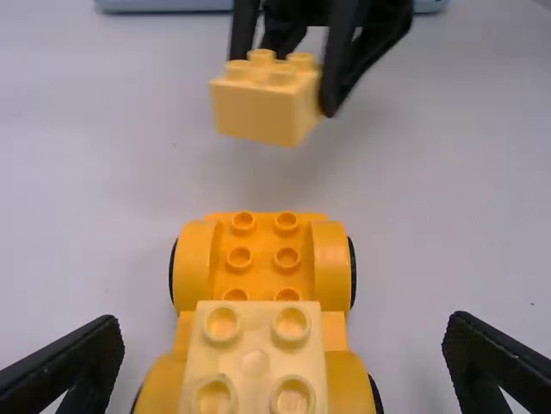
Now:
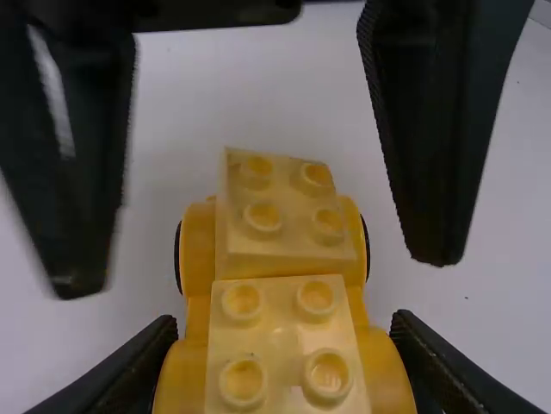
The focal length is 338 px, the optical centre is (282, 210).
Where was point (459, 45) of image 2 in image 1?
moved
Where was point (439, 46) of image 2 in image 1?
moved
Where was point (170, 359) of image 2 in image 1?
on the gripper
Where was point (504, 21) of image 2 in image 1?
moved
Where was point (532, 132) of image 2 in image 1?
out of view
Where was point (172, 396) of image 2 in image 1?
on the gripper
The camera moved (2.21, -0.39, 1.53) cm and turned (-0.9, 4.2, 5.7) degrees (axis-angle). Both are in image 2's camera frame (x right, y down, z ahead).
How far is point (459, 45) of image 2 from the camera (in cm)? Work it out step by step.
Match in image 1: it moved, so can't triangulate
Depth by eye ≈ 5.3 cm
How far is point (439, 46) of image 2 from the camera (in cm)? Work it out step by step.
Match in image 1: it moved, so can't triangulate
Depth by eye ≈ 5.7 cm
